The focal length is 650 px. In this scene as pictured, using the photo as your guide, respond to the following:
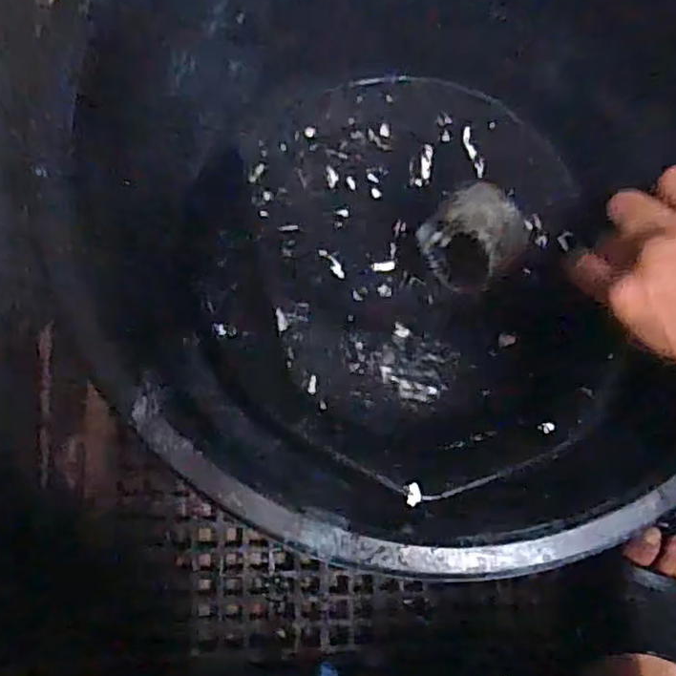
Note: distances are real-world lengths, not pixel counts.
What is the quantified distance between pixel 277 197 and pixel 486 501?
0.360m

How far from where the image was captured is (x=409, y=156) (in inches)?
27.07

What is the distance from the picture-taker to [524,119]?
68.5 cm

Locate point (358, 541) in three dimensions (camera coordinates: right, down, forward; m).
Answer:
(0.015, 0.131, 0.398)

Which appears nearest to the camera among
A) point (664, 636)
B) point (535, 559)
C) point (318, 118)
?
point (535, 559)

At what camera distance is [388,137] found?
691 millimetres

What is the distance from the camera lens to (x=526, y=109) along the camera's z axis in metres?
0.681

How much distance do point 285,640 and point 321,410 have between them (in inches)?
9.03

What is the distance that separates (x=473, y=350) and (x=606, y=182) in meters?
0.204

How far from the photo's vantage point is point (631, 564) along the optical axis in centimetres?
56.6

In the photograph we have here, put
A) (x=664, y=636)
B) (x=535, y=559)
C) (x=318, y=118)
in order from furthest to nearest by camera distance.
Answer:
(x=318, y=118), (x=664, y=636), (x=535, y=559)

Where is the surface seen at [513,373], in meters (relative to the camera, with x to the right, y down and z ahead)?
(0.179, 0.040, 0.642)

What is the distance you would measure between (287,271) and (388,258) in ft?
0.333

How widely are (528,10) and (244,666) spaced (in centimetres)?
68.3

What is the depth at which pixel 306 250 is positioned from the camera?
653 mm

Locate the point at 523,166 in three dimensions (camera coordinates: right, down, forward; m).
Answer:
(0.195, -0.168, 0.689)

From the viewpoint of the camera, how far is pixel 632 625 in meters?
0.557

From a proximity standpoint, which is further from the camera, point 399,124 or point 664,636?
point 399,124

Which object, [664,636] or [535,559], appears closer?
[535,559]

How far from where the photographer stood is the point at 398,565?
1.293 feet

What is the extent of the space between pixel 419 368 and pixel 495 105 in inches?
10.96

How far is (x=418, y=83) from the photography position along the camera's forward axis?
0.702m
